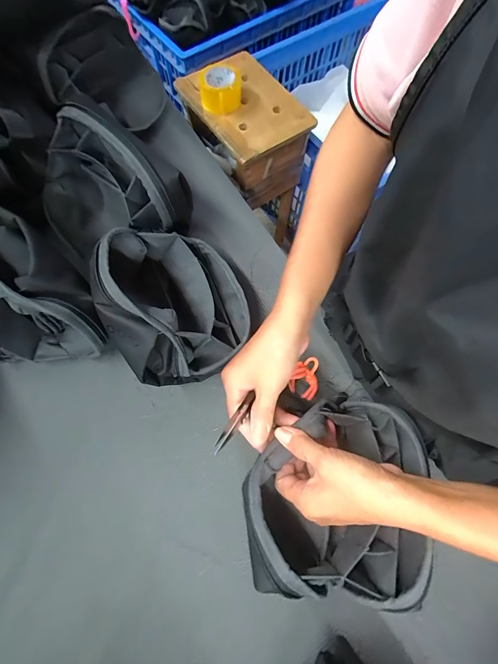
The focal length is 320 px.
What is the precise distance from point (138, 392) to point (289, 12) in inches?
55.03

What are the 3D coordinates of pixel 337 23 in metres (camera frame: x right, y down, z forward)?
(0.305, -1.063, 1.088)

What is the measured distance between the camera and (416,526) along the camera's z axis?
219 millimetres

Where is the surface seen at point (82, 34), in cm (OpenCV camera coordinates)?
(-22.7, -40.6, 43.0)

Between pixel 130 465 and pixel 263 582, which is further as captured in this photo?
pixel 130 465

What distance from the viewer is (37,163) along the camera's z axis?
1.254 feet

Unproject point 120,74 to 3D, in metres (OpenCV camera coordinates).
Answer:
(-0.192, -0.386, 0.473)

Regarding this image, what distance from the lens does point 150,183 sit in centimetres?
32.8

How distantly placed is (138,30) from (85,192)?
129.6cm

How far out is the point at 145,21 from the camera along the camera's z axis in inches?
46.20

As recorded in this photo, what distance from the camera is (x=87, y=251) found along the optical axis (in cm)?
41.7

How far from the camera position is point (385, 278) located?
23.8 cm

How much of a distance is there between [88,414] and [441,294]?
362mm

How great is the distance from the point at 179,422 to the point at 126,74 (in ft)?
1.700

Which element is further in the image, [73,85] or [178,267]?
[73,85]

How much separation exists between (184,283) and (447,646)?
0.464m

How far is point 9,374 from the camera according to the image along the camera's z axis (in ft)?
1.210

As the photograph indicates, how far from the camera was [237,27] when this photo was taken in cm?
104.4

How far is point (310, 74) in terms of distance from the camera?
115.3 centimetres

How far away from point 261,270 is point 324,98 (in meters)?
1.169

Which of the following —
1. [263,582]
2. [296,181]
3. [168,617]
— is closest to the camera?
[263,582]

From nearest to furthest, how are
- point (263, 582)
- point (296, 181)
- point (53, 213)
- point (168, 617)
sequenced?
point (263, 582), point (168, 617), point (53, 213), point (296, 181)

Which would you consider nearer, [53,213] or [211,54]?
[53,213]
